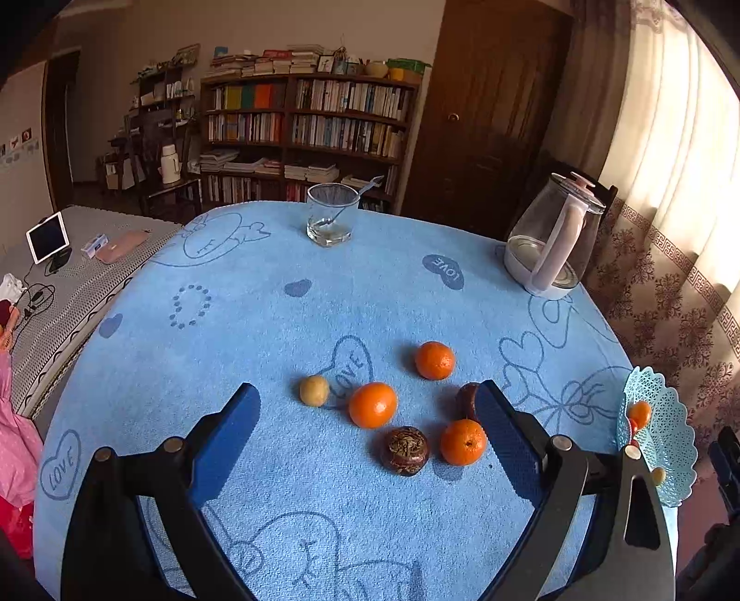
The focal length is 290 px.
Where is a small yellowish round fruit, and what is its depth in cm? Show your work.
Location: (314, 387)
Edges: (299, 390), (329, 390)
Size in pixels = 329 - 299 = 30 px
True size ≈ 2.4 cm
Depth = focal length × true size / size in pixels = 290 × 2.4 / 30 = 23.2 cm
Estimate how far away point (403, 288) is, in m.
0.36
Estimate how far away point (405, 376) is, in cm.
26.9
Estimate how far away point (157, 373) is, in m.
0.21
